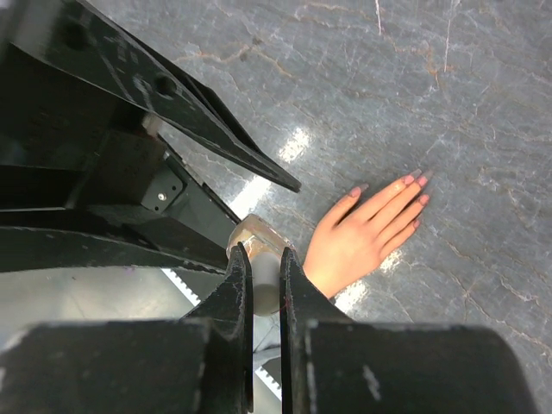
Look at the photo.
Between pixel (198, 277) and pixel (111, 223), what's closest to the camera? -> Of pixel (198, 277) and pixel (111, 223), the lower depth value goes to pixel (111, 223).
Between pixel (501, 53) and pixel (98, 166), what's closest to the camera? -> Of pixel (501, 53) and pixel (98, 166), the lower depth value goes to pixel (98, 166).
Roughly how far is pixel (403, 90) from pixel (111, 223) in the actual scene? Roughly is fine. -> The segment joining pixel (403, 90) and pixel (111, 223) has a length of 373 mm.
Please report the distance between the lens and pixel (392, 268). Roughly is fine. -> The range from the camera to pixel (392, 268) is 415 mm.
